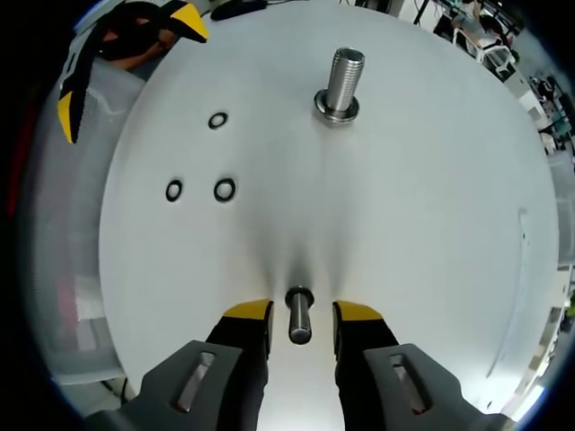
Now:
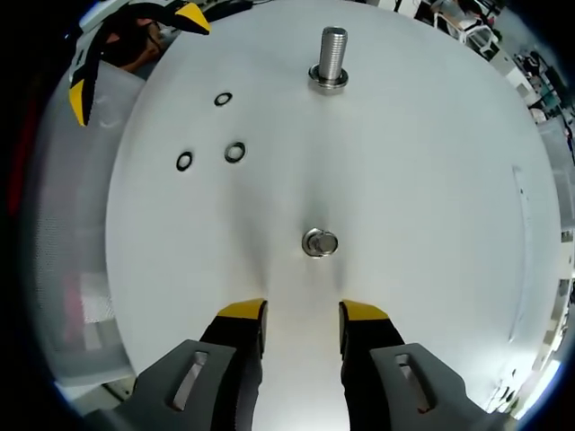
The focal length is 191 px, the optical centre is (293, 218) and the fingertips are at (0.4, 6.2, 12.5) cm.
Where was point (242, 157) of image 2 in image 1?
[233, 196]
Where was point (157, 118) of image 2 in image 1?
[151, 133]
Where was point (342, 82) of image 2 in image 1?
[352, 114]
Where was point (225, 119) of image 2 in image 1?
[218, 146]
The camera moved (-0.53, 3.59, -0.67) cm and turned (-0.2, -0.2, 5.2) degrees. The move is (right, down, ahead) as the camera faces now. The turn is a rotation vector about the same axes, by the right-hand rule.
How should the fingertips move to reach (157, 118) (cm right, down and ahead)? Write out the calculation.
Match in image 1: (151, 133)
Lens distortion: too large to triangulate
Estimated depth ≈ 15.6 cm
Right of the camera ≈ -15.6 cm
Down from the camera ≈ -11.5 cm
Offset = (right, down, depth) - fingertips = (-15.6, -11.5, 15.6) - (0.4, 6.2, 12.5) = (-16.0, -17.7, 3.1) cm
Between the fingers? no
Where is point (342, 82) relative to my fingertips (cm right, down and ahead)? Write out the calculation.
Match in image 1: (352, 114)
Lens distortion: too large to triangulate
Estimated depth ≈ 13.3 cm
Right of the camera ≈ 4.3 cm
Down from the camera ≈ -12.0 cm
Offset = (right, down, depth) - fingertips = (4.3, -12.0, 13.3) - (0.4, 6.2, 12.5) = (3.9, -18.2, 0.8) cm
Between the fingers? no
